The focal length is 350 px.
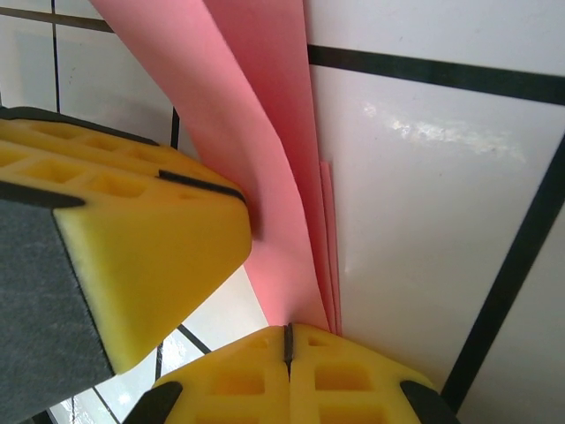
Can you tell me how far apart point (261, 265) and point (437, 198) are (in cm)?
4.9

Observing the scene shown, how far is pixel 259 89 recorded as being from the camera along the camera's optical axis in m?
0.078

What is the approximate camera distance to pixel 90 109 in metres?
0.151

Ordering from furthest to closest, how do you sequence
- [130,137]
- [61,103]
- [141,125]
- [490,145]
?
[61,103] > [141,125] > [130,137] > [490,145]

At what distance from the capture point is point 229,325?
0.114 m

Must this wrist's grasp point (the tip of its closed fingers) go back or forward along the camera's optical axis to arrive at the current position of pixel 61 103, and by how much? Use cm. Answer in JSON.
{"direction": "forward", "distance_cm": 7.7}

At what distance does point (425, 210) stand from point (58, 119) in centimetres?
10.1

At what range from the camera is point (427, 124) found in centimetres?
6.5

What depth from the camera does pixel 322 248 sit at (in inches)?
3.25

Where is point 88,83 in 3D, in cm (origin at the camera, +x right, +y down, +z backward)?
(-8.3, -5.7, -14.8)

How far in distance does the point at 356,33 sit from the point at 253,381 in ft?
0.242

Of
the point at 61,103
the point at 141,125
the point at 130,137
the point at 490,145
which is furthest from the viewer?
the point at 61,103

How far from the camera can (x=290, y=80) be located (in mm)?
76

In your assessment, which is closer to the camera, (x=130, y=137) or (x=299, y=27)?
(x=299, y=27)

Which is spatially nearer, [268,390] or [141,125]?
[268,390]

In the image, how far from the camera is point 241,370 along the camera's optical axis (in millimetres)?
70

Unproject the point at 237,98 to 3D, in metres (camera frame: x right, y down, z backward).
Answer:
(-0.011, -0.028, -0.082)

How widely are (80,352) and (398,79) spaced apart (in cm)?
7.9

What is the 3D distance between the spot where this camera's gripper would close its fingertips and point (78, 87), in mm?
145

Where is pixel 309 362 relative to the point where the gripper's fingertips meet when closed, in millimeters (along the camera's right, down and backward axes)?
(3, -5, 24)

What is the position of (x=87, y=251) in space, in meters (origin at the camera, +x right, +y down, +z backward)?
(-0.033, 0.006, -0.058)

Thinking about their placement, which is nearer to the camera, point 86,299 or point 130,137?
point 86,299

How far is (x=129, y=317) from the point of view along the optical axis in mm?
65

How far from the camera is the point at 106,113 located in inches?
5.59

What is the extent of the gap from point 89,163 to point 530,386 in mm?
96

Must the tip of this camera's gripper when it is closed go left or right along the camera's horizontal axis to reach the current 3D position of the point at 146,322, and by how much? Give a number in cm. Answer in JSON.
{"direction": "left", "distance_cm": 2.9}

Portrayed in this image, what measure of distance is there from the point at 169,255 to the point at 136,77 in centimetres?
8.4
